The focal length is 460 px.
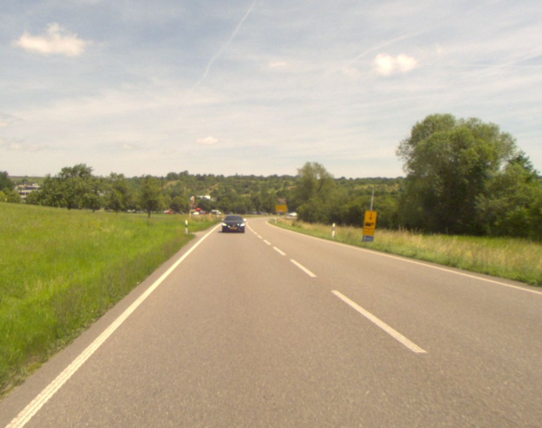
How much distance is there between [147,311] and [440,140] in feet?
168

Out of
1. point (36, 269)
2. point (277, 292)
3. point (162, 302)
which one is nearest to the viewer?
point (162, 302)

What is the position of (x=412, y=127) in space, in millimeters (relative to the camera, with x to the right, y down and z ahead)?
(16772, -10484, 58354)

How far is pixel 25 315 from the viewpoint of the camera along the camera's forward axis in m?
7.26

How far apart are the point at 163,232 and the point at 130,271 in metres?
20.5

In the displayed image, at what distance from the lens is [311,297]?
905cm

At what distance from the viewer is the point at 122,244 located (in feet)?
65.3

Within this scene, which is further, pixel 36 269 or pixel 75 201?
pixel 75 201

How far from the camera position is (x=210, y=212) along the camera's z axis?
76.1m

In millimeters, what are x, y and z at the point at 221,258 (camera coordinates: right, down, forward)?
(-1855, 1582, 16425)

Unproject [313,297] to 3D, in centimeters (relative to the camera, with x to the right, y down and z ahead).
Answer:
(77, 161, 903)

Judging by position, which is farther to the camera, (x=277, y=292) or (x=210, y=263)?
(x=210, y=263)

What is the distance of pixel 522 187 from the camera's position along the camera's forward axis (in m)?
51.9

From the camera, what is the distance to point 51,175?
64822mm

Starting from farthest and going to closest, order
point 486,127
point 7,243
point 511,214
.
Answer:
1. point 486,127
2. point 511,214
3. point 7,243

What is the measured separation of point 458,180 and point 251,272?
46.4 meters

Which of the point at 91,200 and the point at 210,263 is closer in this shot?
the point at 210,263

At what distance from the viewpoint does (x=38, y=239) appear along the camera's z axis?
1665 cm

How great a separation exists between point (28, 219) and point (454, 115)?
1969 inches

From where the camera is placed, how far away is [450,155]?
186 ft

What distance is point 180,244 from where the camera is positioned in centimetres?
2055

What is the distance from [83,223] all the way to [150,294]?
17.7 metres

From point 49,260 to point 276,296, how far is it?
7.56 meters
